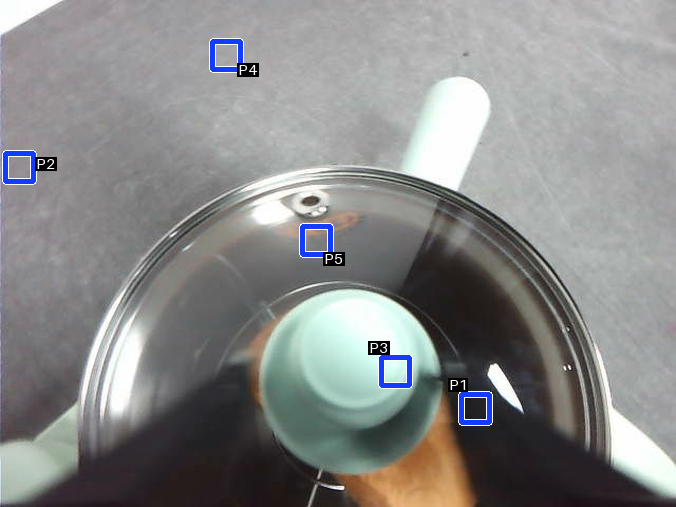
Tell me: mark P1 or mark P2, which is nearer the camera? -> mark P1
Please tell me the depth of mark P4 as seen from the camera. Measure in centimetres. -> approx. 39.0 centimetres
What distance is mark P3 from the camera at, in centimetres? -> approx. 10.7 centimetres
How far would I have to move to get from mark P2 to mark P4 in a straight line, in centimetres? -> approx. 17.5 centimetres
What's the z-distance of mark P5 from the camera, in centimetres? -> approx. 18.4 centimetres
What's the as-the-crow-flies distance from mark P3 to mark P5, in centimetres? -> approx. 8.6 centimetres
